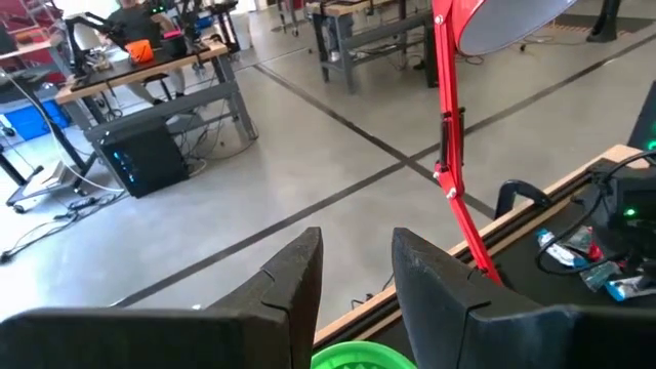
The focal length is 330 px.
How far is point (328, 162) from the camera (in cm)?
261.9
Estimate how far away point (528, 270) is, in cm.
57.5
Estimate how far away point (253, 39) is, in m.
6.139
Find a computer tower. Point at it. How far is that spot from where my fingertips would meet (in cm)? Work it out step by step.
Where the fingertips would meet: at (360, 245), depth ~ 11.0 cm
Computer tower: at (139, 150), depth ~ 257.6 cm
Ahead = object depth - fingertip depth = 257.6 - 11.0 = 246.6 cm
Right of the fingertips ~ -149.7 cm
Down from the fingertips ~ -30.8 cm
Distance = sqrt(ahead**2 + right**2 + down**2) = sqrt(246.6**2 + (-149.7)**2 + (-30.8)**2) = 290.1 cm
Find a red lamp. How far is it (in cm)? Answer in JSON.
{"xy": [463, 34], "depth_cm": 28.1}
